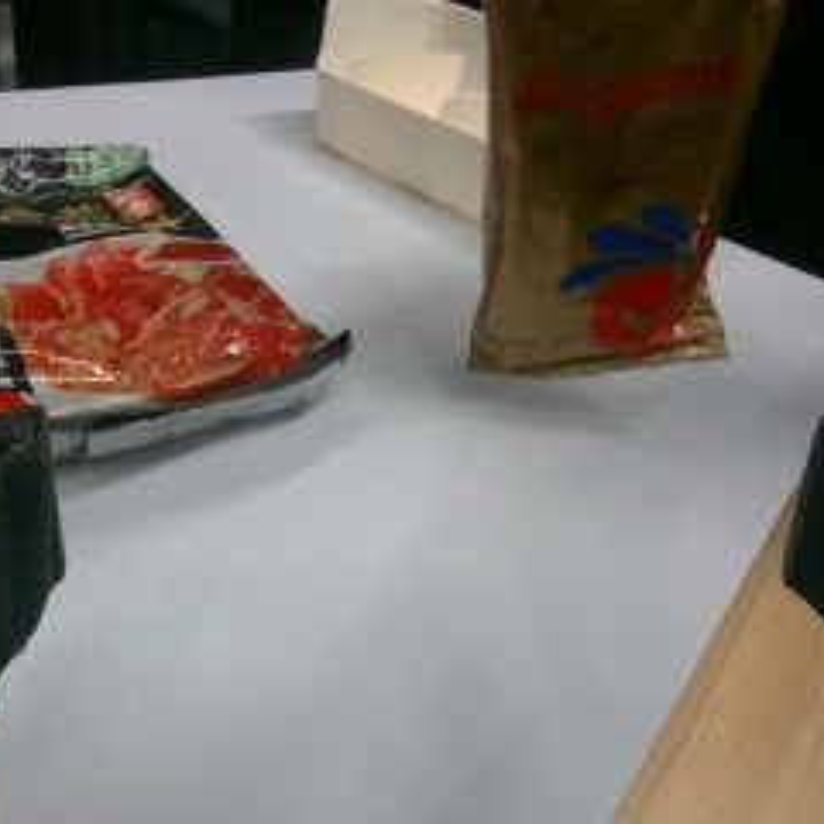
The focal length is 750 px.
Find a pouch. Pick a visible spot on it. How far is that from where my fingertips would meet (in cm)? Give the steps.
Where the fingertips would meet: at (417, 462), depth ≈ 11.4 cm
Pouch: at (612, 190), depth ≈ 24.5 cm
Forward = object depth − fingertip depth = 24.5 − 11.4 = 13.1 cm
Right of the fingertips ≈ 7.6 cm
Down from the fingertips ≈ -8.1 cm
Distance = √(forward² + right² + down²) = √(13.1² + 7.6² + (-8.1)²) = 17.2 cm
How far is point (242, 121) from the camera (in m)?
0.523
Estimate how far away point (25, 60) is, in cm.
219.4
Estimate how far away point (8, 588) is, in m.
0.076
